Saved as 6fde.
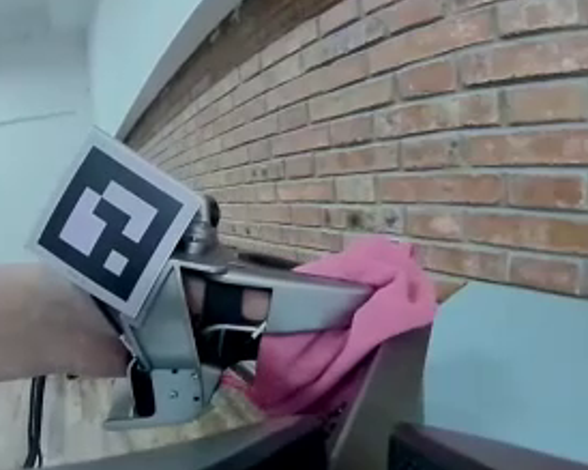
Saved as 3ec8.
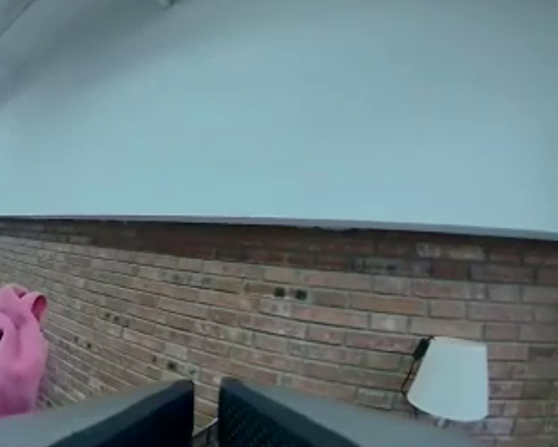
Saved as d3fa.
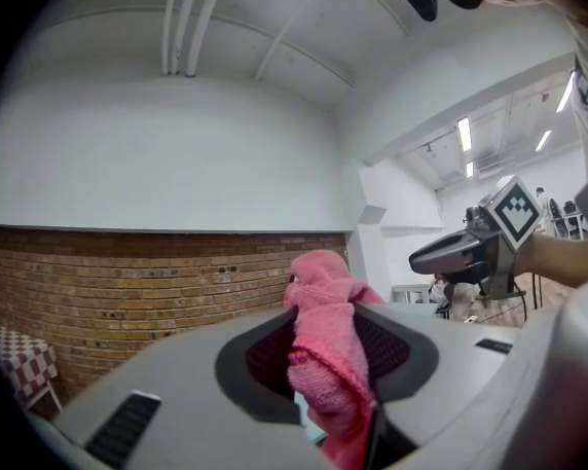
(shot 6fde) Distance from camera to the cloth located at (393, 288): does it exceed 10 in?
No

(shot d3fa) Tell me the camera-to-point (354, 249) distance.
About 55.0 in from the camera.

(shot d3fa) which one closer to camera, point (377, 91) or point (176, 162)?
The closer one is point (176, 162).

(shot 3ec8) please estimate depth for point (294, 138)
That's 34.1 in.

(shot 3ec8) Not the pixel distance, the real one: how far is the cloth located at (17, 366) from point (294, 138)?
They're about 34.1 in apart.

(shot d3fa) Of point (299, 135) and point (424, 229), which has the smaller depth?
It looks like point (299, 135) is nearer.

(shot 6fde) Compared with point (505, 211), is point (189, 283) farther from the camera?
No

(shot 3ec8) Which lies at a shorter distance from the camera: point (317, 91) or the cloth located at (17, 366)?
The cloth located at (17, 366) sits closer.

